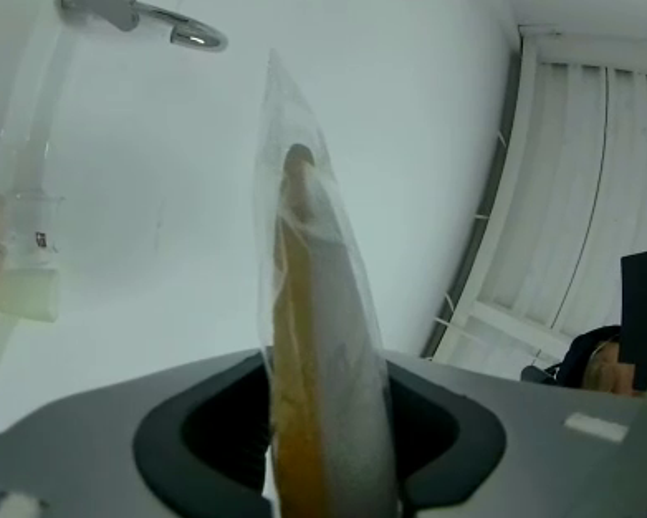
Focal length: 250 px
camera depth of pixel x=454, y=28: 0.700 metres
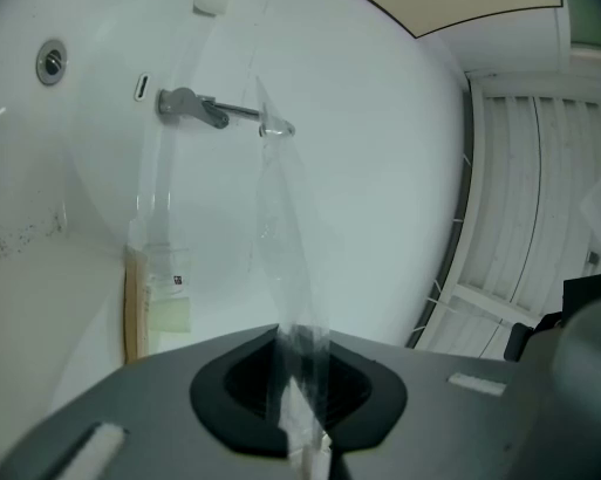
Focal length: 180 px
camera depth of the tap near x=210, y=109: 0.231 metres
